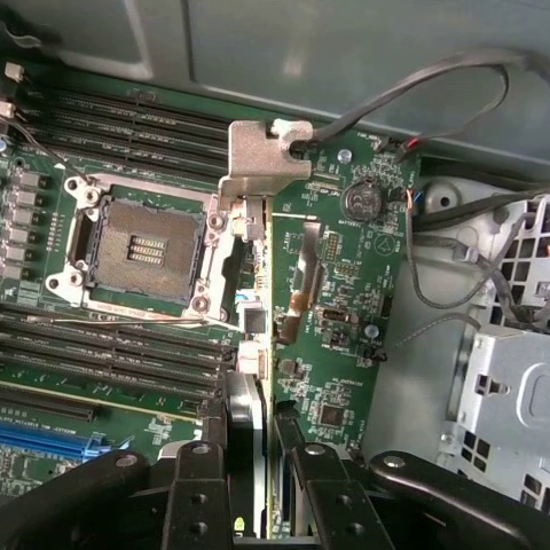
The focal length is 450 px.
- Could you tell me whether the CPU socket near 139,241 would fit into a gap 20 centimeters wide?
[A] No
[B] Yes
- [B]
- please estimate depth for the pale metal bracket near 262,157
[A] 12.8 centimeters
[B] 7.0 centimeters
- [A]
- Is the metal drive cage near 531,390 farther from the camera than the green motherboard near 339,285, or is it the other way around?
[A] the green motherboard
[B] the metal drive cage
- [A]
